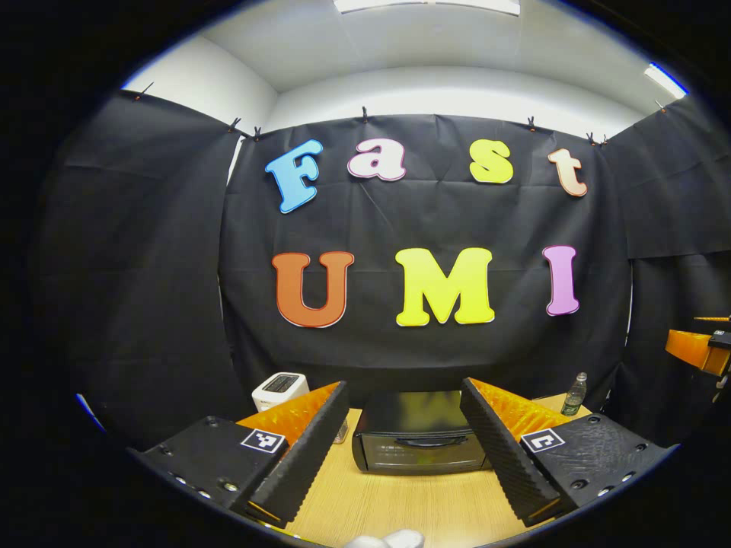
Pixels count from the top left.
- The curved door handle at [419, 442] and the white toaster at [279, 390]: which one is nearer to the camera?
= curved door handle
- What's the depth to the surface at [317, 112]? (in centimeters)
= 93.8
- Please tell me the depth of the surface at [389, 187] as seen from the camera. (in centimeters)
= 78.3
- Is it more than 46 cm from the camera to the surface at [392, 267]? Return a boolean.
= True
